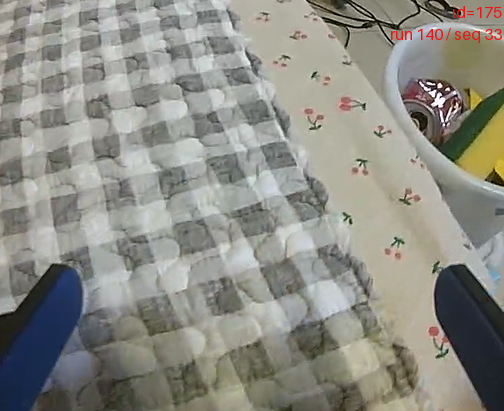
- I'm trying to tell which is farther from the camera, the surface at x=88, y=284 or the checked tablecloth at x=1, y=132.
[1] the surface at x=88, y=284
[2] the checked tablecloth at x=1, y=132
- [2]
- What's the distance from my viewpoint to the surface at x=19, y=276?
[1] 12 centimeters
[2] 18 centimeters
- [2]
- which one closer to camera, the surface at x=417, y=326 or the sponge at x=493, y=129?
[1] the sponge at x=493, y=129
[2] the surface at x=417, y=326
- [2]
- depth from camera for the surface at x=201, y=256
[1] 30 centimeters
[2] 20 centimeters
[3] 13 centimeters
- [2]
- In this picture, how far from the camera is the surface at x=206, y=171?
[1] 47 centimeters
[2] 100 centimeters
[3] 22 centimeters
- [3]
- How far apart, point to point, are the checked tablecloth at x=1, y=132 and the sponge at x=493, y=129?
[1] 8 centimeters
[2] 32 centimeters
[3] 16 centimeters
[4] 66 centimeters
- [2]
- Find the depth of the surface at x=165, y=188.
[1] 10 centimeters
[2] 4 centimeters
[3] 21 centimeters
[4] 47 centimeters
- [3]
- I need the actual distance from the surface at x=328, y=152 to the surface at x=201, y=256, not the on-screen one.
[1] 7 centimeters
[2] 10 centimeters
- [2]
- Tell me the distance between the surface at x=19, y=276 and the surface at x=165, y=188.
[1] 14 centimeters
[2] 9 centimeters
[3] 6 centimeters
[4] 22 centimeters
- [2]
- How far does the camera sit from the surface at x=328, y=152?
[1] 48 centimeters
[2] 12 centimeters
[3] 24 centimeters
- [3]
